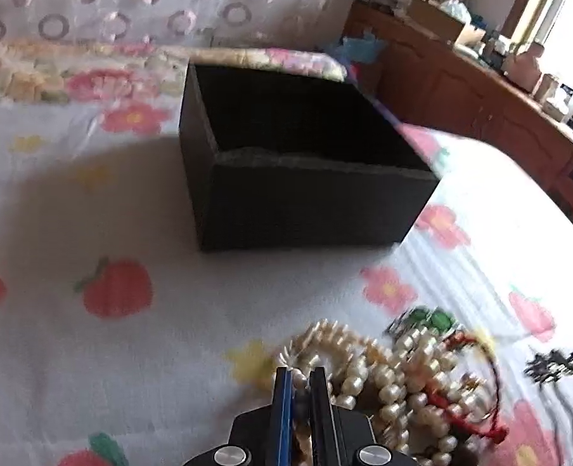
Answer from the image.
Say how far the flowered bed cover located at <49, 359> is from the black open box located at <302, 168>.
Around 137 millimeters, point to point.

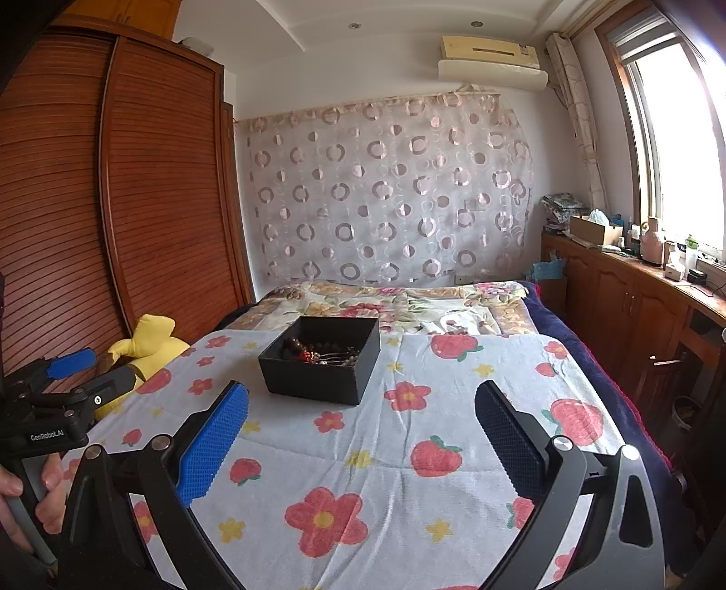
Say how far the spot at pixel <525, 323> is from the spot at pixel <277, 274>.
Around 2008 millimeters, point to point.

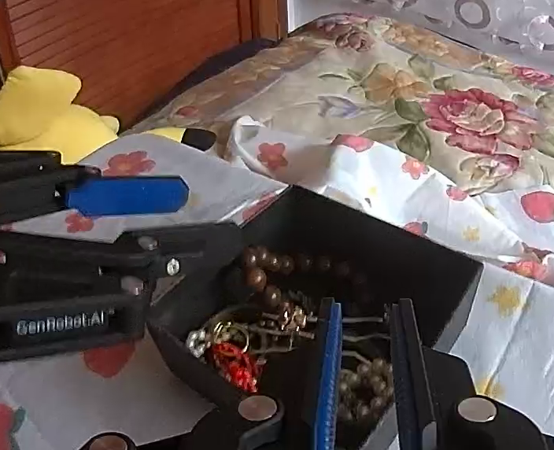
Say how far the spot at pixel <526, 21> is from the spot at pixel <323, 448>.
Around 2037 millimeters, point to point.

